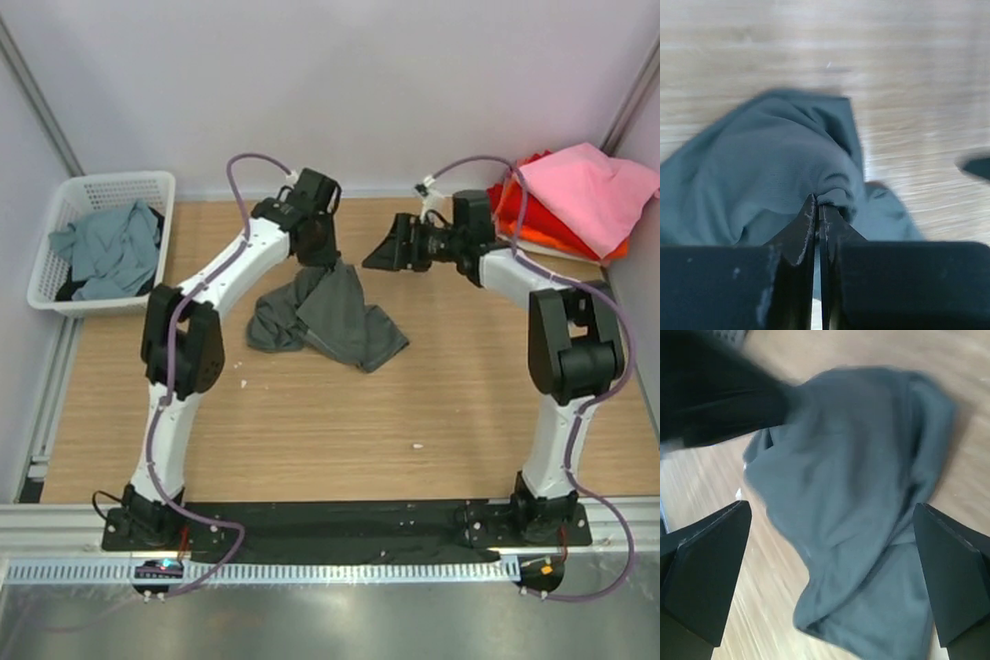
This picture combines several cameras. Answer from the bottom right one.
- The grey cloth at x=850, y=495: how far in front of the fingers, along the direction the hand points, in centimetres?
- 8 centimetres
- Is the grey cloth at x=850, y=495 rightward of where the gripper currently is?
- Yep
